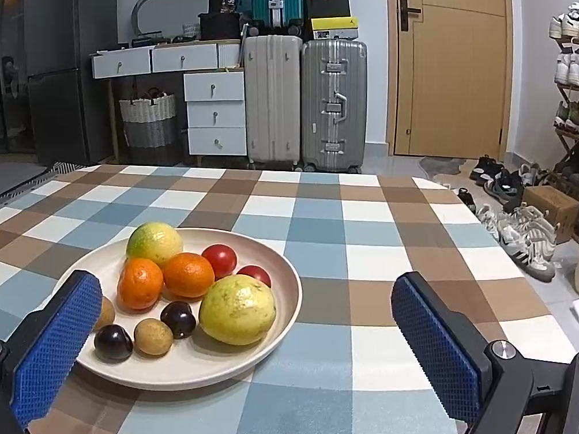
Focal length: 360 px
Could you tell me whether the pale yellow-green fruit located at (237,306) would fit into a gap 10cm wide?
Yes.

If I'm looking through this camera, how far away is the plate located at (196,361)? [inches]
8.4

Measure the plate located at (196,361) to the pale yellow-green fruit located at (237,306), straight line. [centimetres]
5.1

